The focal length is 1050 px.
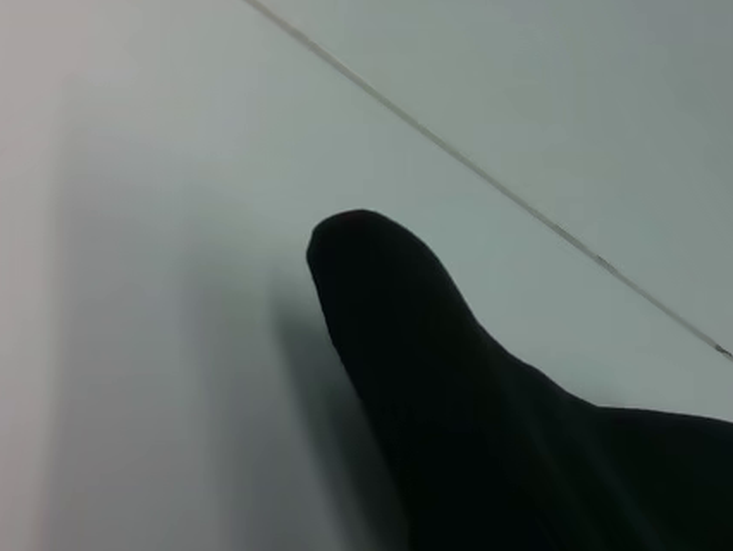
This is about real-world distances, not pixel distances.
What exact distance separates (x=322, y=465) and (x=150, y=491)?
1.99 inches

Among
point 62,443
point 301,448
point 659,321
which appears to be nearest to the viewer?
point 62,443

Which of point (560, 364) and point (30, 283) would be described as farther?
point (560, 364)

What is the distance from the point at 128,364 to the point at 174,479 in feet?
0.081

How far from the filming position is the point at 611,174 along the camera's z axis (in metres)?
0.475

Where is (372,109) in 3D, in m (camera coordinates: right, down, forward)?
(0.002, -0.053, 0.333)

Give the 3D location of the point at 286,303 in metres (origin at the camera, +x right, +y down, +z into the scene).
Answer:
(-0.020, 0.007, 0.258)

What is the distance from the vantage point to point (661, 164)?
0.540 meters

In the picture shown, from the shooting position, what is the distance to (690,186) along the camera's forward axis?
56.3cm

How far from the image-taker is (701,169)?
0.593 meters

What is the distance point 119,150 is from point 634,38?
17.07 inches

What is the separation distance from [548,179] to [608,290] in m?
0.050

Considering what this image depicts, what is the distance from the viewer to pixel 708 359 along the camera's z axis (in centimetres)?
47.2

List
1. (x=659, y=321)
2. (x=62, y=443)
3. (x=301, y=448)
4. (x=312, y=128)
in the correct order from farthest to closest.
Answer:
(x=659, y=321), (x=312, y=128), (x=301, y=448), (x=62, y=443)

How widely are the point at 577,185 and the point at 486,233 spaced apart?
98 millimetres

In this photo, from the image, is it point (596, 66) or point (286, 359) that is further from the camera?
point (596, 66)

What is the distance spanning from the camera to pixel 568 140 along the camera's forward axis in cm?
45.2

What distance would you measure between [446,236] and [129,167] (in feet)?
0.413

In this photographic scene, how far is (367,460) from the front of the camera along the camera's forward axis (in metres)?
0.256

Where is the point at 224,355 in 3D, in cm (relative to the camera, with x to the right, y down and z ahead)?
(-3.1, 1.8, 23.3)

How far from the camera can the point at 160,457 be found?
208 mm

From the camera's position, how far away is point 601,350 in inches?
15.29
